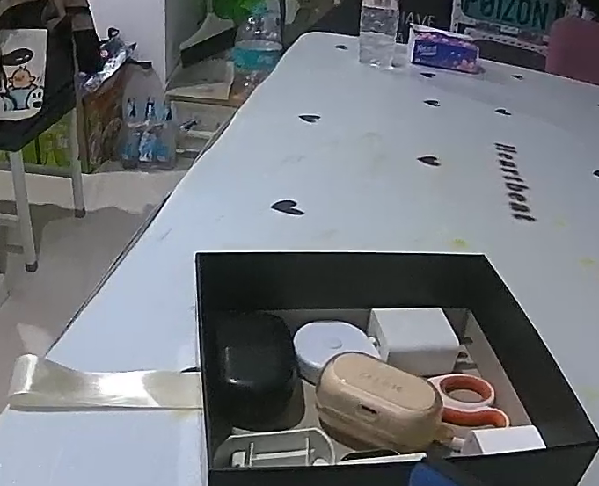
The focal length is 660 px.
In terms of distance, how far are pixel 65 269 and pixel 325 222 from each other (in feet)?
4.444

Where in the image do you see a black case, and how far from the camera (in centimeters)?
(252, 371), 36.7 centimeters

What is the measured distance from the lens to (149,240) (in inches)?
21.27

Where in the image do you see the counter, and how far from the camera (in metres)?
[588, 230], 0.650 metres

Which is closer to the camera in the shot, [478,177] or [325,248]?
[325,248]

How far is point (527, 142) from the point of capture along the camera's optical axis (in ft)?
2.798

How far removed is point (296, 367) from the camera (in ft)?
1.262

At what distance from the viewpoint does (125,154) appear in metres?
2.414

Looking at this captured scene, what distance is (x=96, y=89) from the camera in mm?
2190

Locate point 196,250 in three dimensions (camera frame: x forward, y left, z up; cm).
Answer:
(53.6, 8.4, -0.6)

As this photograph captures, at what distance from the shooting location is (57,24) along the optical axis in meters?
1.559

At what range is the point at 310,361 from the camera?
400mm

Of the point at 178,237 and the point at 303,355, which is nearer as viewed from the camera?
the point at 303,355

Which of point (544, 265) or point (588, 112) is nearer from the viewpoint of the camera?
point (544, 265)

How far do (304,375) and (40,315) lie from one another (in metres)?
1.351

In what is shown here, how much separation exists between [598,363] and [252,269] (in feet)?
0.902

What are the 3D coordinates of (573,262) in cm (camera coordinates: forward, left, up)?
(59.0, -26.4, -1.3)

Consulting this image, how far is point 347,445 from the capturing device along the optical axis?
1.186 ft

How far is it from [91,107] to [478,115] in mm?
1647
